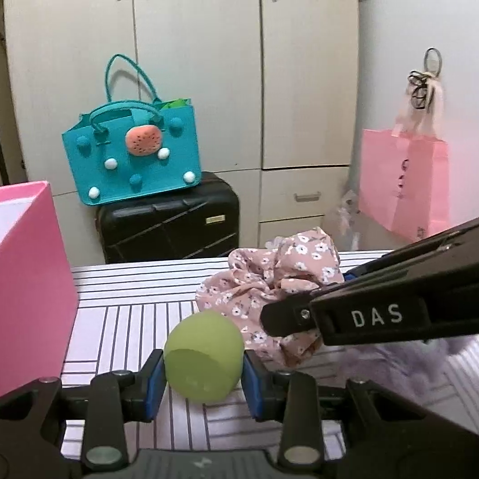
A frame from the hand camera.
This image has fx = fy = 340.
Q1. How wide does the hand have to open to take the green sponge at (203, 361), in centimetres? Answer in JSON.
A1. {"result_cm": 3.7}

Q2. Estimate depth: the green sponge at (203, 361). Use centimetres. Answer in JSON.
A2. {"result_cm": 13.8}

